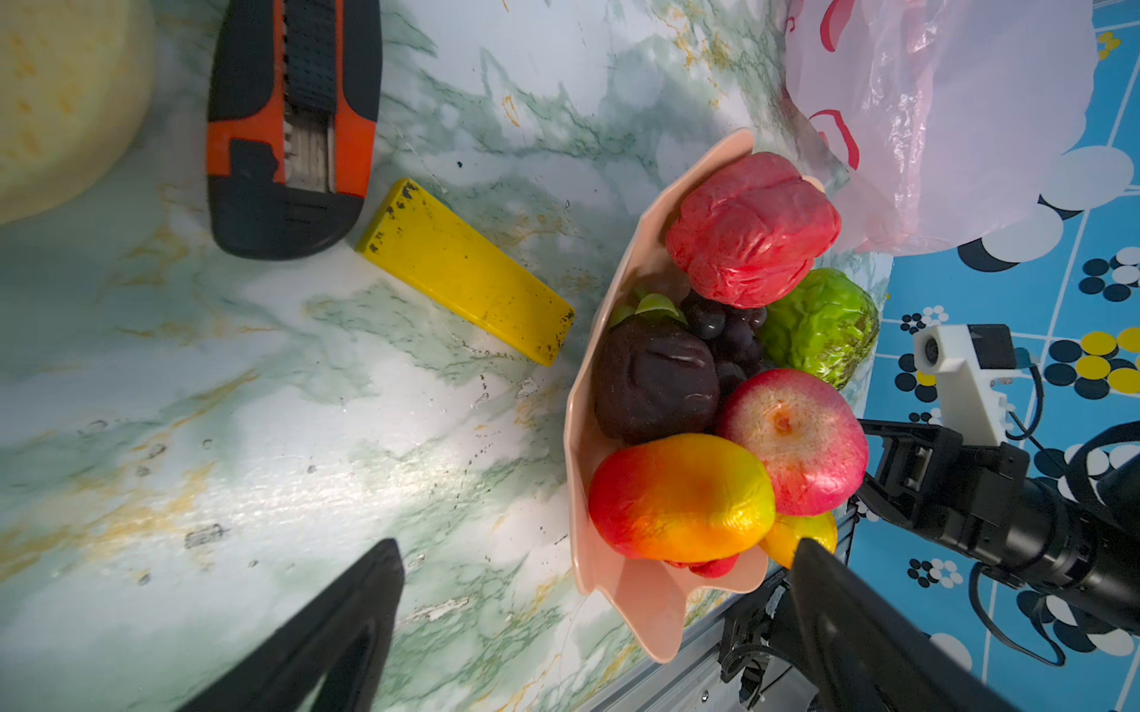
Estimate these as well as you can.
Query: Length of the yellow-orange mango (longest side)?
Result: 70 millimetres
